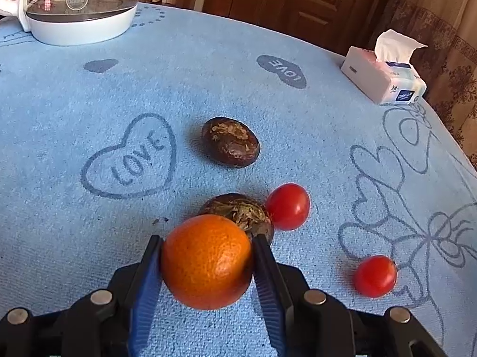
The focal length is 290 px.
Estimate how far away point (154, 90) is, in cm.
24.3
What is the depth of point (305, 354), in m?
0.065
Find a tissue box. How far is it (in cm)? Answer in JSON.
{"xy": [384, 82], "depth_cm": 32.7}
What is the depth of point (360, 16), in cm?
108.7
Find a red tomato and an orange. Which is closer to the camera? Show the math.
Red tomato: at (287, 205), depth ≈ 16.1 cm
Orange: at (207, 253), depth ≈ 9.9 cm
Depths: 9.9 < 16.1
Answer: orange
